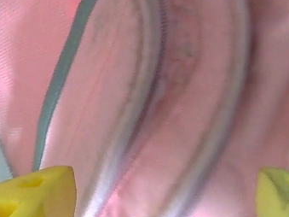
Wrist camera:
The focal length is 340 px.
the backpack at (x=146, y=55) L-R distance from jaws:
Left by 8 mm
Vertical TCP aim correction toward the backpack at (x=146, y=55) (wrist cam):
Up
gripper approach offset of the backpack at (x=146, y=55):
54 mm
